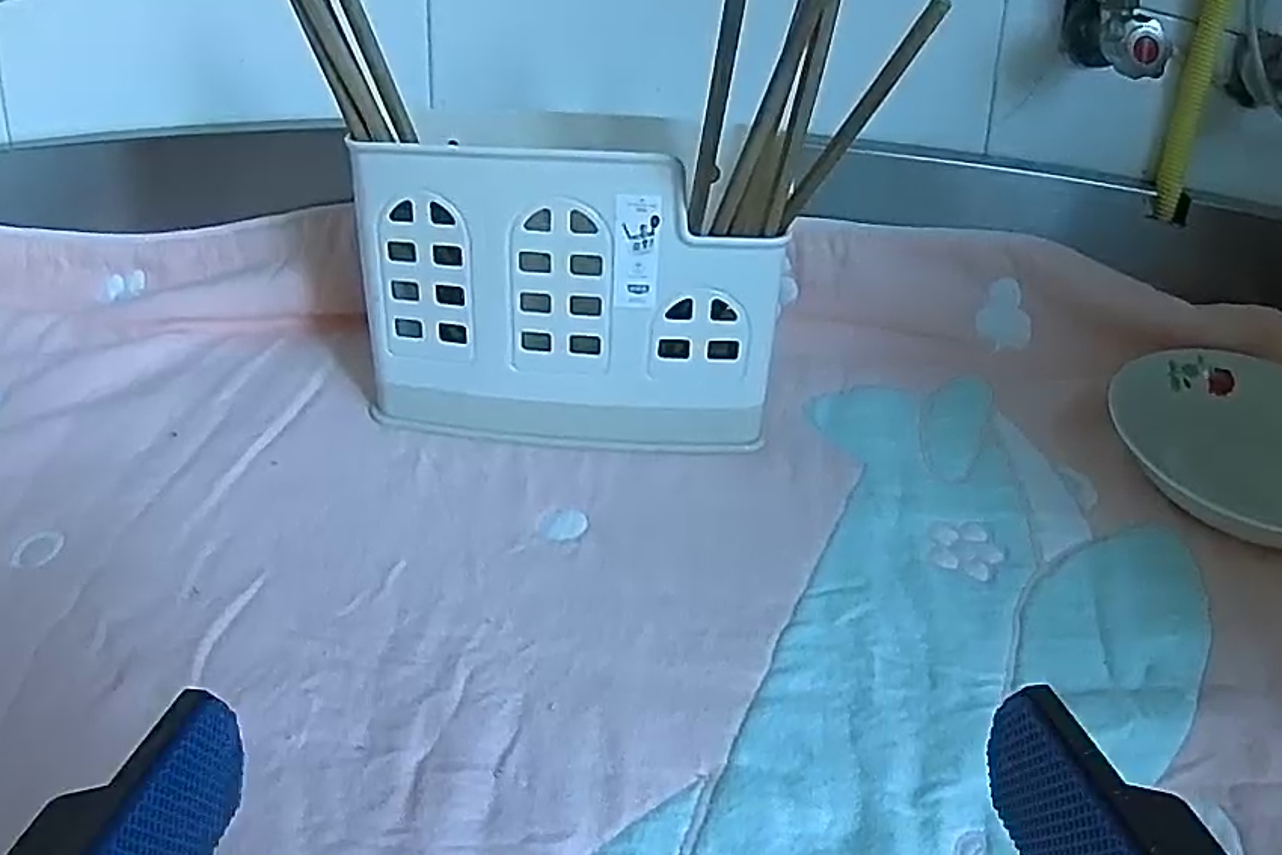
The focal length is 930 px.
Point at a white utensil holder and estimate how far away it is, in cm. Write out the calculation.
Location: (539, 287)
Edge pixels: (364, 281), (783, 281)
Span in pixels = 783 - 364 = 419 px
True span ≈ 18.9 cm
Distance = focal length * true span / span in pixels = 930 * 18.9 / 419 = 41.9 cm
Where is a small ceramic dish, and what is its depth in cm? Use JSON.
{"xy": [1243, 442], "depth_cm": 43.1}
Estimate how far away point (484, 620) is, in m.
0.339
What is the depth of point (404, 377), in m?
0.438
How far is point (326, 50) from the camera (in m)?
0.339
